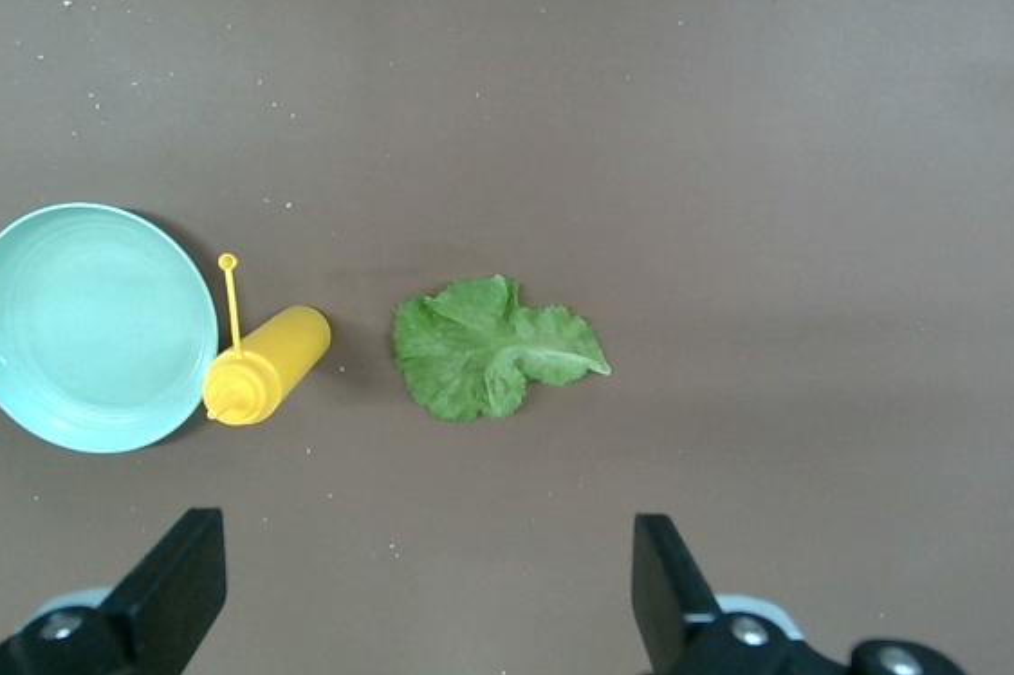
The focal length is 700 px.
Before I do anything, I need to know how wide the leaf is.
14.0 cm.
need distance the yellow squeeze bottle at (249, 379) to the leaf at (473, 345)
19.1 cm.
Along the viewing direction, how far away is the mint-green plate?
55.4 cm.
